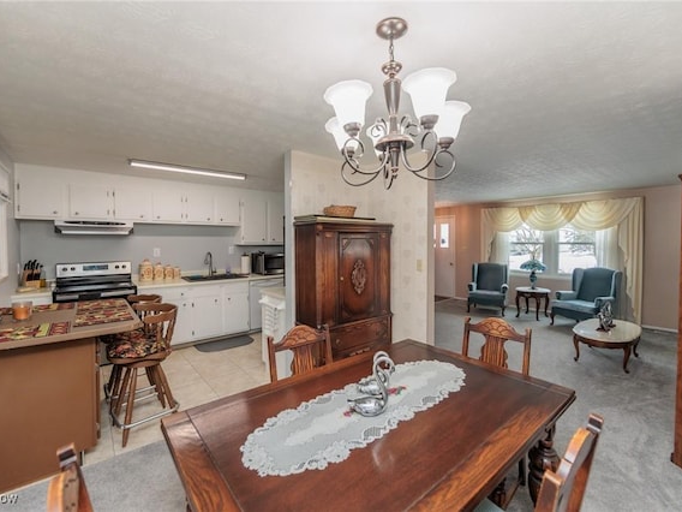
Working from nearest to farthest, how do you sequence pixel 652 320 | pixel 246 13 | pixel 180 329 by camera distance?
pixel 246 13, pixel 180 329, pixel 652 320

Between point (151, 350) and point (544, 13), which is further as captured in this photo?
point (151, 350)

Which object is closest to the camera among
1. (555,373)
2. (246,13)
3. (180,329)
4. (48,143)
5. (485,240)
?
(246,13)

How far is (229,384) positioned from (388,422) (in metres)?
2.51

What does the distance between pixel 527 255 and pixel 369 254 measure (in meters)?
5.21

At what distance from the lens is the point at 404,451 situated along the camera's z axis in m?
1.11

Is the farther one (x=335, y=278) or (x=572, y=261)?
(x=572, y=261)

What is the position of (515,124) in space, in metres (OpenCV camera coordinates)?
(1.35, -1.02, 2.49)

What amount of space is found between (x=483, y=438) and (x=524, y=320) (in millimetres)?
5631

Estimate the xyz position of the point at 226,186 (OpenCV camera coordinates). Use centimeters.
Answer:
(-179, -107, 491)

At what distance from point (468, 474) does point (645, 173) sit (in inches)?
206

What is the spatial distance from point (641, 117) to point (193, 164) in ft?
13.4

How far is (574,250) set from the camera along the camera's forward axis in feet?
20.5

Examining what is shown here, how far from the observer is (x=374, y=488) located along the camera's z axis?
0.94 meters

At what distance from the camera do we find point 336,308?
2.93 meters

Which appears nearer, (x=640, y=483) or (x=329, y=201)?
(x=640, y=483)

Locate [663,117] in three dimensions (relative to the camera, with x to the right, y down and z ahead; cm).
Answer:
(236, -102, 239)

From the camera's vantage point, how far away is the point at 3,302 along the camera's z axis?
9.57 feet

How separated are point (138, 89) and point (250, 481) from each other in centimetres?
210

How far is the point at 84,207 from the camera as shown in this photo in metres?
3.91

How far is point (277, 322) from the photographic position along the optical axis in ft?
11.0

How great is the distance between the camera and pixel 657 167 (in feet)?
13.0

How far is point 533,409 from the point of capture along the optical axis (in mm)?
1394
